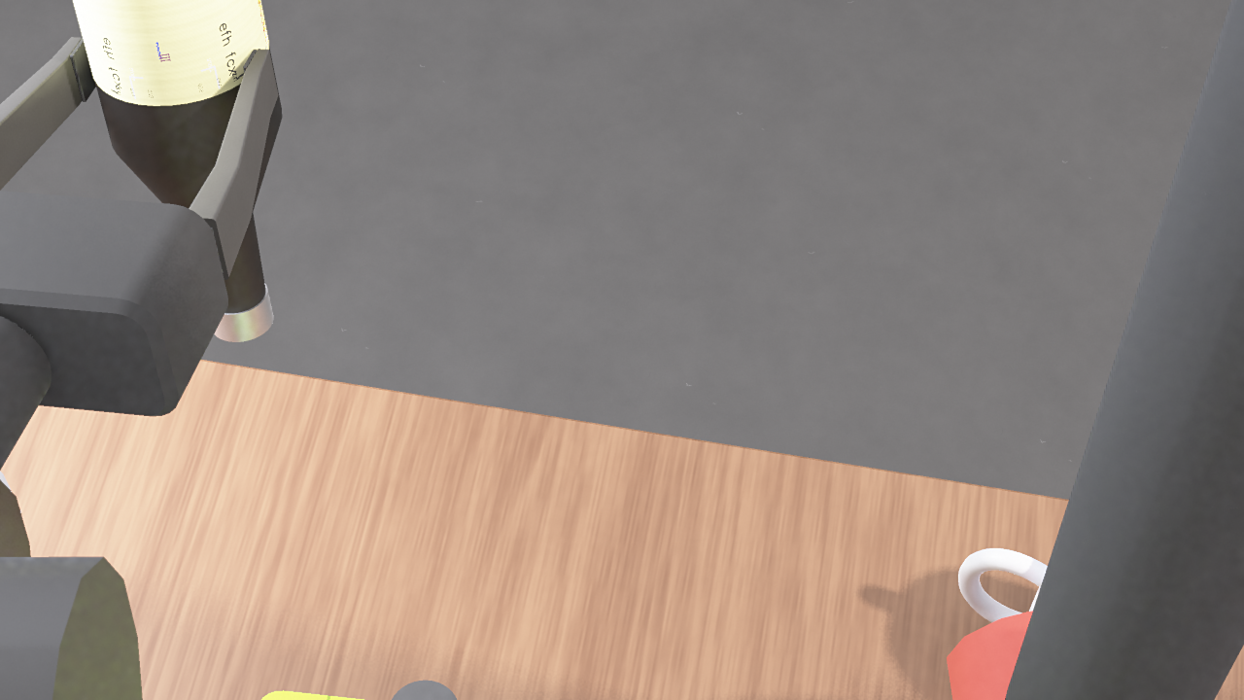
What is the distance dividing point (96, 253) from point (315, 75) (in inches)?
50.17

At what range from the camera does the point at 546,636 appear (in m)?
1.017

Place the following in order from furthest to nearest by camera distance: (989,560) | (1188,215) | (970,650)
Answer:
(989,560)
(970,650)
(1188,215)

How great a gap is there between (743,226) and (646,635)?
0.944 meters

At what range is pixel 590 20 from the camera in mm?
2053

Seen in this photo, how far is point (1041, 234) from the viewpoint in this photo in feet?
6.313

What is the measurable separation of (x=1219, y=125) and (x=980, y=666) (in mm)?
398

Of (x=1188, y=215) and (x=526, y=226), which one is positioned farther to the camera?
(x=526, y=226)

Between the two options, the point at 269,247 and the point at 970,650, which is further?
the point at 269,247

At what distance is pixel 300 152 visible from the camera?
1959 mm

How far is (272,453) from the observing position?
42.07 inches

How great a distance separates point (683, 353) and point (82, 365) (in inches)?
43.89

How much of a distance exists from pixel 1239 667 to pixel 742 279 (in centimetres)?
92.2

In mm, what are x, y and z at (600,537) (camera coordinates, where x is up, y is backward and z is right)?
(-93, -1046, -11)

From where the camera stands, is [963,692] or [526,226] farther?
[526,226]

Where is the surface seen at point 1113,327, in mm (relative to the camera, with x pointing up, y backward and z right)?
(20, -1871, 437)

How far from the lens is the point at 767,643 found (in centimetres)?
101.7

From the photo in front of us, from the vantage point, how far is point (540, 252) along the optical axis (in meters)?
1.903

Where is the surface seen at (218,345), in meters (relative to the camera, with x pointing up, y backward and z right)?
(0.004, -1.842, -0.354)

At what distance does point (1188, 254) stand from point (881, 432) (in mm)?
1284

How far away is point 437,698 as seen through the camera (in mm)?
873

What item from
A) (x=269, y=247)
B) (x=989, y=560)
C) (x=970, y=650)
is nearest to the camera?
(x=970, y=650)

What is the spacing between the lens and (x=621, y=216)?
192.6 cm
